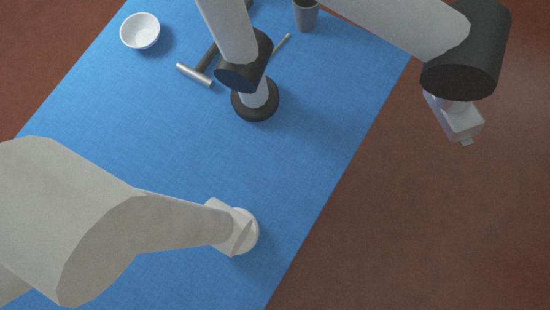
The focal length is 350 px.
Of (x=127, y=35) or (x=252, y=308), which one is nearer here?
(x=252, y=308)

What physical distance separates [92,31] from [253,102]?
4.447 feet

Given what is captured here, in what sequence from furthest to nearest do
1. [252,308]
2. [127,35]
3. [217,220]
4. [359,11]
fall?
[127,35] > [252,308] > [217,220] > [359,11]

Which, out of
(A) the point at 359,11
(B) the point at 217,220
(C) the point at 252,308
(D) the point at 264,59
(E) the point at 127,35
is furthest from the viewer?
(E) the point at 127,35

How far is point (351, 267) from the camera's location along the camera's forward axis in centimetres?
134.8

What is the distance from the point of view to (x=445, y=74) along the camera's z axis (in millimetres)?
448

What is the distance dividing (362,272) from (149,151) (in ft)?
3.054

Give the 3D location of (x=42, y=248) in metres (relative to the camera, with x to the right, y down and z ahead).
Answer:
(-0.125, 0.050, 0.186)

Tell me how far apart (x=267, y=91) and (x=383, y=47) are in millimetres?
338

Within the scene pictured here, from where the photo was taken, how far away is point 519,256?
1.316 metres

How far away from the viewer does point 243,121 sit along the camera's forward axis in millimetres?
876

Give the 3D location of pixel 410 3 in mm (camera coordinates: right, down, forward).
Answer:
(160, -178, 407)

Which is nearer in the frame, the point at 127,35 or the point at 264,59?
the point at 264,59

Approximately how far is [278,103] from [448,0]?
127.0cm

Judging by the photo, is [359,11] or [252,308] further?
[252,308]

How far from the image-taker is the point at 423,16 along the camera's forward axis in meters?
0.413

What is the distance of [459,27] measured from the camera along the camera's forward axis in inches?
16.73

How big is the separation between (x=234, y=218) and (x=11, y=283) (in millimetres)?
414

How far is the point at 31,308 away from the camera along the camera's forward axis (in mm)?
790

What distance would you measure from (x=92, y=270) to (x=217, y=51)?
0.788 metres

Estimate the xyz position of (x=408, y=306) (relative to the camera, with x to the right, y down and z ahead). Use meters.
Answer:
(0.502, 0.568, 1.297)

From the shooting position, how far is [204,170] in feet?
2.785

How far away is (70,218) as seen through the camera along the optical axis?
0.191m
